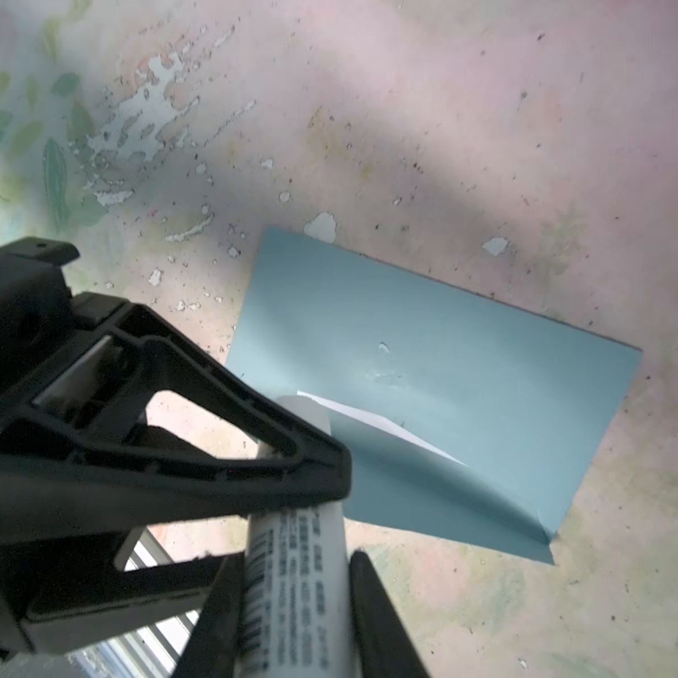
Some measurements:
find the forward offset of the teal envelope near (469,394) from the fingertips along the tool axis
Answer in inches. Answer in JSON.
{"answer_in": 5.1}

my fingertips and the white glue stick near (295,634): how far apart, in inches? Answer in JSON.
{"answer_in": 1.0}

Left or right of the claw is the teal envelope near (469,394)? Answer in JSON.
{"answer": "right"}

